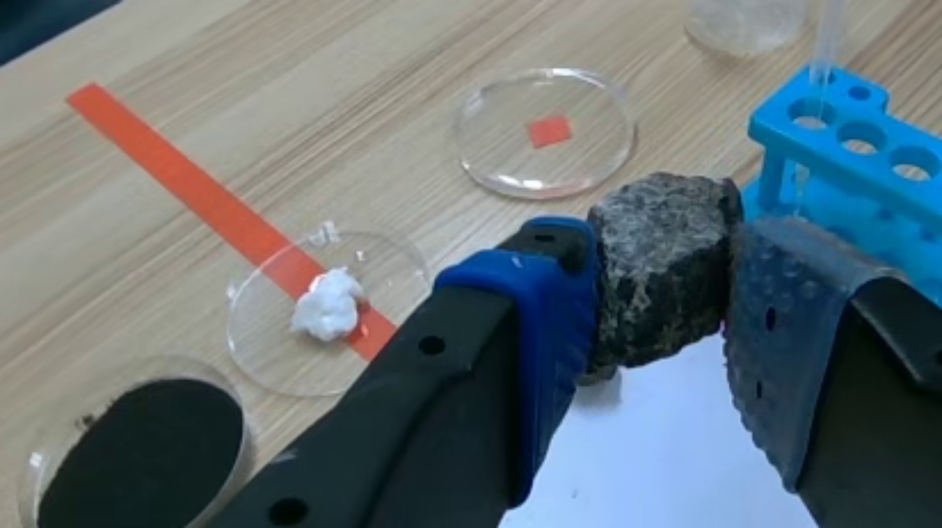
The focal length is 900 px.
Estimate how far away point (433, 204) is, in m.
0.44
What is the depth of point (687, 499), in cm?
33.0
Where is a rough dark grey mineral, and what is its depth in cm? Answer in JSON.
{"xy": [661, 227], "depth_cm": 14.6}
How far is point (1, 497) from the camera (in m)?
0.35
